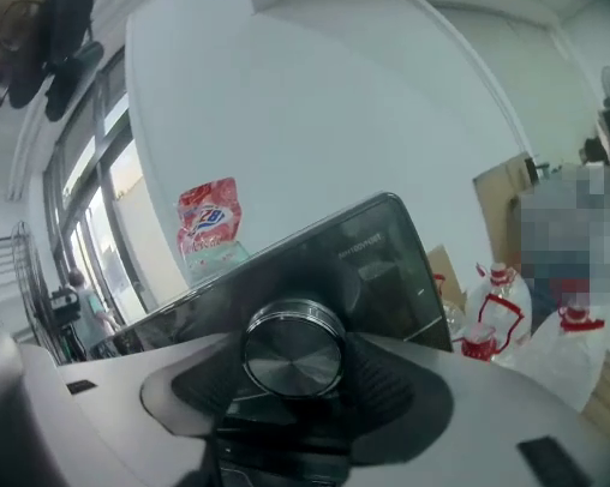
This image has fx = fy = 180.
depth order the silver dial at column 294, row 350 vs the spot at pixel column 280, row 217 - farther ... the spot at pixel column 280, row 217
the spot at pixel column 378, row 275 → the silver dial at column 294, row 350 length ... 2.7 inches
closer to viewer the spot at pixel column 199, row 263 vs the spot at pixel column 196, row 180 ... the spot at pixel column 199, row 263
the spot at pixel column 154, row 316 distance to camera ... 5.1 inches
